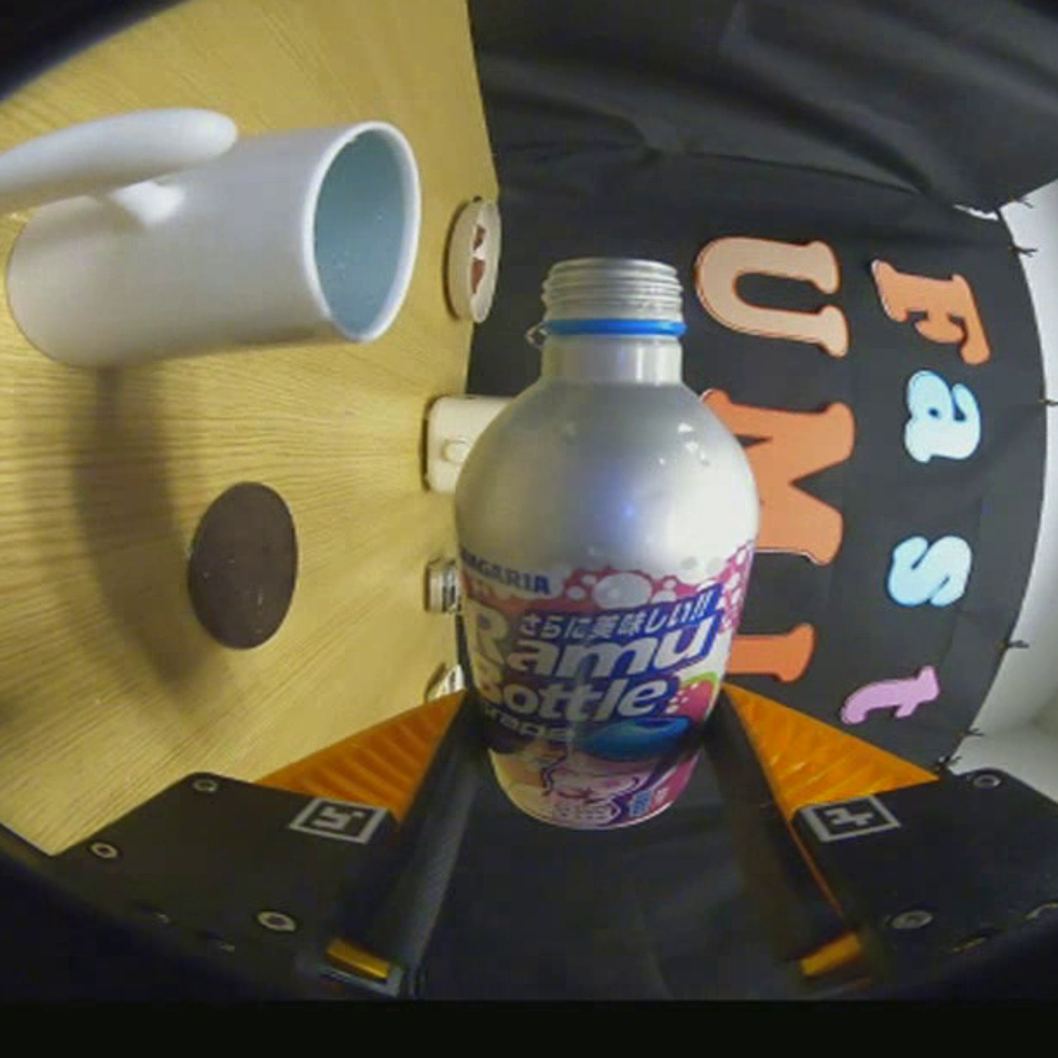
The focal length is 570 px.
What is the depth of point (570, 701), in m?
0.107
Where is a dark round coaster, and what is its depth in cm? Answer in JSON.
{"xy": [247, 535], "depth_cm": 22.7}
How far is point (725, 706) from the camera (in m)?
0.127
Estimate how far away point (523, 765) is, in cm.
12.2
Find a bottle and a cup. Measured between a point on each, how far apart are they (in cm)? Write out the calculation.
Bottle: pixel (608, 492), depth ≈ 9.2 cm
Cup: pixel (209, 242), depth ≈ 9.0 cm
Offset in the image plane ≈ 10.5 cm
Depth offset = 9.2 - 9.0 = 0.2 cm
Distance = sqrt(offset in the image plane^2 + depth offset^2) = sqrt(10.5^2 + 0.2^2) = 10.5 cm
